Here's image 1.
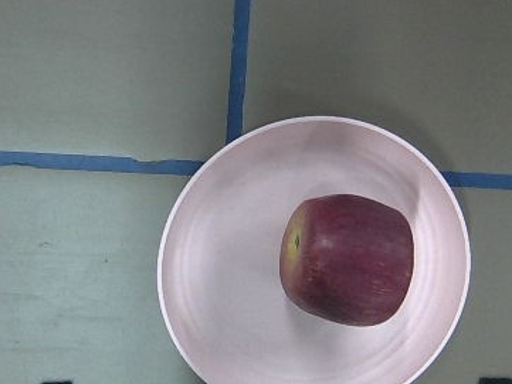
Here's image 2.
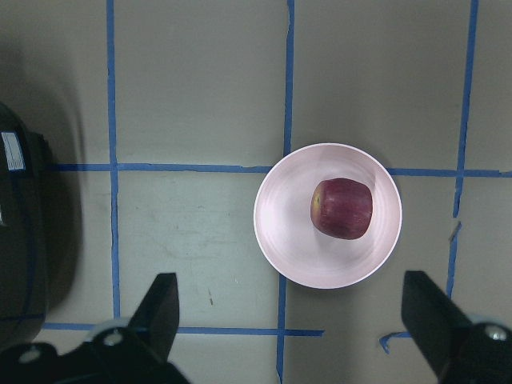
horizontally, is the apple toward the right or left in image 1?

right

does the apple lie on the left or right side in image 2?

right

